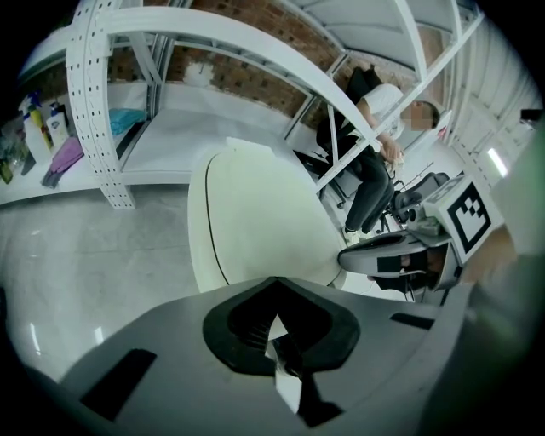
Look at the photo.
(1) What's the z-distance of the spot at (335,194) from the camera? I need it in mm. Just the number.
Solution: 1356
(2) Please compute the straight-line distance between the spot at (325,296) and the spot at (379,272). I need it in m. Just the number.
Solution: 0.091
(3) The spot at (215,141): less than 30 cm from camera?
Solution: no
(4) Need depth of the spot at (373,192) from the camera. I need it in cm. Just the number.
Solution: 68.2
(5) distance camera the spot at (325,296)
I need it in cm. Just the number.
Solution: 6.8
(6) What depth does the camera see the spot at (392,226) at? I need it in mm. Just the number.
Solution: 1692
